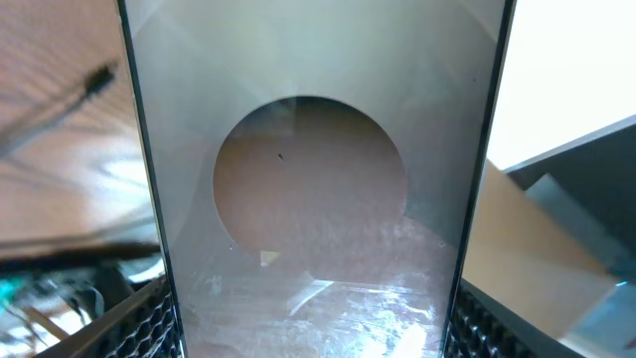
Prompt: Which of point x=38, y=69 and point x=8, y=198 is the camera farther from?
Response: Point x=8, y=198

Prompt: Which of point x=249, y=102 and point x=597, y=203 is the camera farther from?
Response: Point x=597, y=203

Prompt: How much distance separates the camera from point x=375, y=340?
Response: 9.7 centimetres

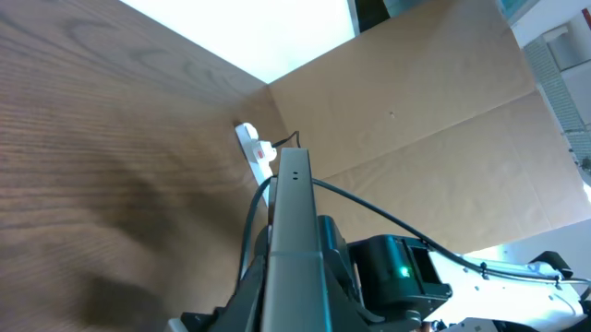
Prompt: Which of point x=388, y=155 and point x=247, y=173 is the camera farther from?
Response: Point x=388, y=155

Prompt: Which of point x=51, y=97 and point x=483, y=128 is the camera farther from?
Response: Point x=483, y=128

Prompt: How much distance separates the camera from point x=342, y=150?
Response: 107.5 centimetres

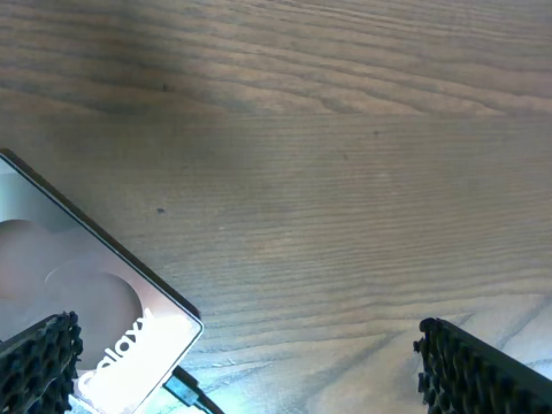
Prompt: Which of point x=465, y=228 and point x=242, y=253 is the camera farther from?
Response: Point x=465, y=228

Prompt: How much distance separates the camera from point x=518, y=165?
Response: 38.5 centimetres

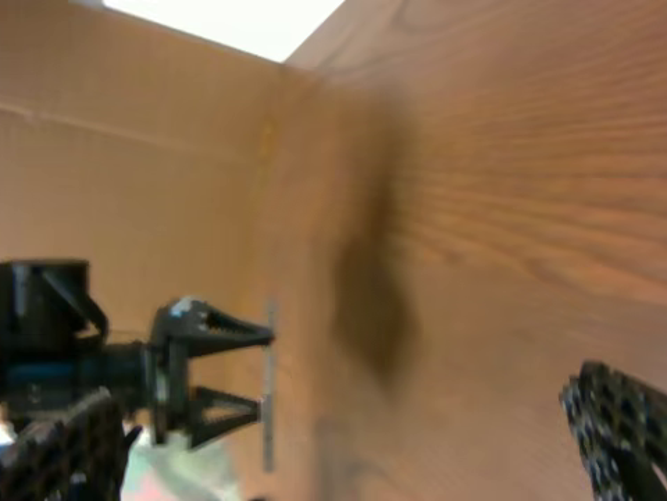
Prompt: Which of point x=327, y=315 and point x=456, y=27 is the camera farther from?
Response: Point x=327, y=315

Prompt: How much distance separates the camera from point x=392, y=322?
Response: 39.6 centimetres

